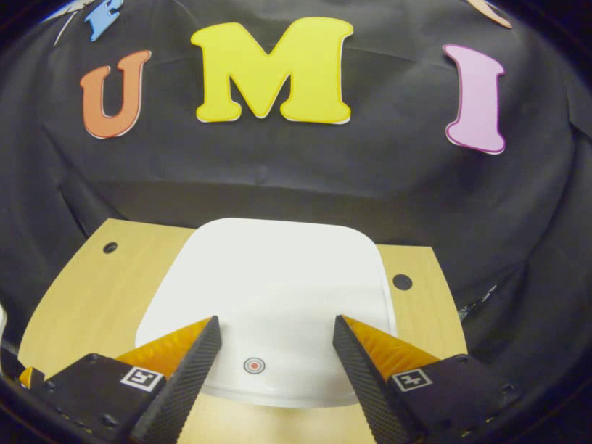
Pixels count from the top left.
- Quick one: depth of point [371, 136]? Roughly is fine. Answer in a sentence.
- The depth of point [371, 136] is 44 cm.
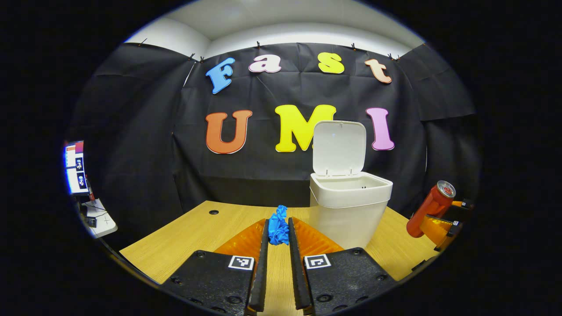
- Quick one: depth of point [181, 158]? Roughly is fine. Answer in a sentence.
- The depth of point [181, 158] is 76 cm.
